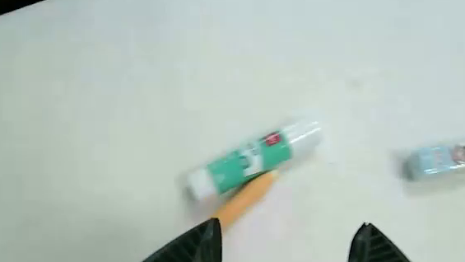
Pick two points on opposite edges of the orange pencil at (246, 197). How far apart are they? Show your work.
Physical span ≈ 1.3 cm
Edge pixels: (240, 190), (253, 205)
Span in the image = √((253 - 240)² + (205 - 190)²) = 20 px
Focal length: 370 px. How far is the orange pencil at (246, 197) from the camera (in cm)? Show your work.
Distance from the camera = focal length × physical span / span in the image = 370 × 1.3 / 20 = 24.1 cm
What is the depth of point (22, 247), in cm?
23.2
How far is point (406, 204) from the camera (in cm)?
23.1
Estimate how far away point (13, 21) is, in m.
0.285
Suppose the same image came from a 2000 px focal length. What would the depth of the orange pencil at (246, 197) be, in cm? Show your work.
Distance from the camera = focal length × physical span / span in the image = 2000 × 1.3 / 20 = 130.0 cm
